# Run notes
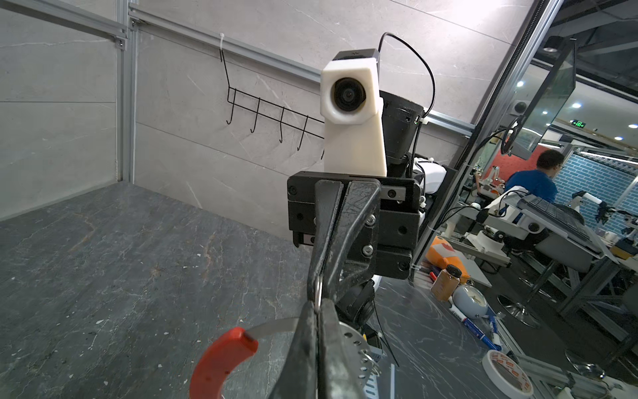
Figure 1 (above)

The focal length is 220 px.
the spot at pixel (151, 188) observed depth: 80.0 centimetres
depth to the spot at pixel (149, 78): 68.4 centimetres
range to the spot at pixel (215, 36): 60.6 centimetres
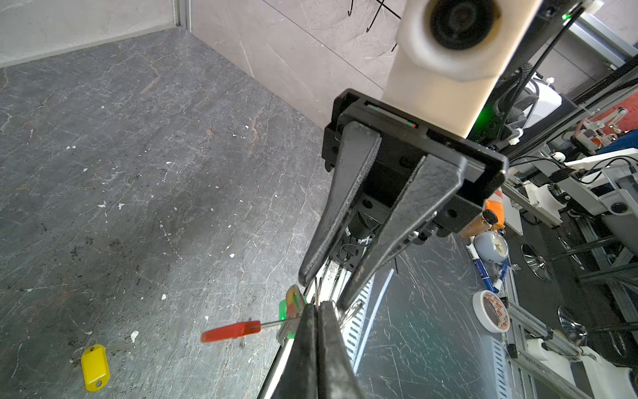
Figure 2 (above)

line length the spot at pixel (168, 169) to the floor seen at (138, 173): 4.8 centimetres
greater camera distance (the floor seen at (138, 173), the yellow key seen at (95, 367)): the floor
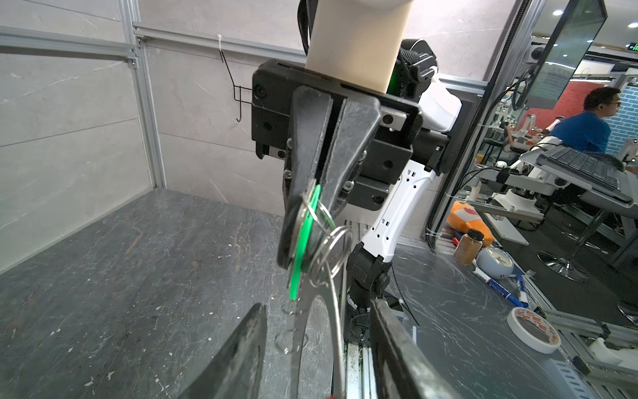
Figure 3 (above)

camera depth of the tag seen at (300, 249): 8.0 centimetres
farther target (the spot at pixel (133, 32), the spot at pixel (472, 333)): the spot at pixel (133, 32)
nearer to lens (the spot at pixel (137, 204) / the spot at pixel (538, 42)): the spot at pixel (538, 42)
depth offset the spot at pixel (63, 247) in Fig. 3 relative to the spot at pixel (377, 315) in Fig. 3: 46.1 centimetres
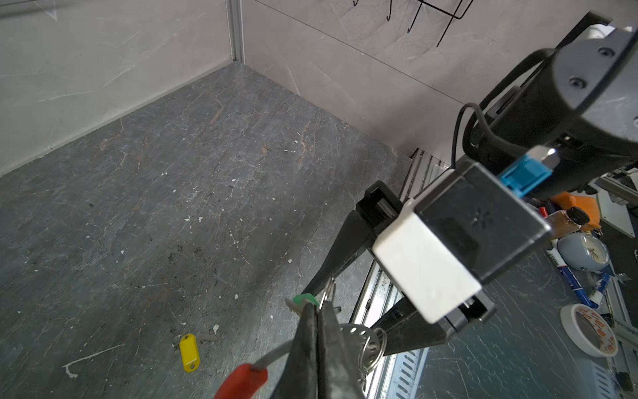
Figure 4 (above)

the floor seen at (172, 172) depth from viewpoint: 51.2 centimetres
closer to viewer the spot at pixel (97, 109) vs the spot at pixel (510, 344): the spot at pixel (510, 344)
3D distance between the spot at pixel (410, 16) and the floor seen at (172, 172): 66.0 centimetres
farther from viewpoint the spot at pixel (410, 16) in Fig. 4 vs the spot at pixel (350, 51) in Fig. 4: the spot at pixel (350, 51) in Fig. 4
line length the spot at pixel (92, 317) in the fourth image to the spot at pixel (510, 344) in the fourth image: 74.7 centimetres
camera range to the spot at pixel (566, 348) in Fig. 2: 60.3 centimetres
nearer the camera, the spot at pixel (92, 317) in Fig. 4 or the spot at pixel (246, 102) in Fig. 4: the spot at pixel (92, 317) in Fig. 4
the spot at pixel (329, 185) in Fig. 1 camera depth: 15.5 centimetres
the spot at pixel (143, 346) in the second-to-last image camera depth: 39.3 centimetres
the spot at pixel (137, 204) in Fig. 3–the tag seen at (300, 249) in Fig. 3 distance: 86.2 centimetres
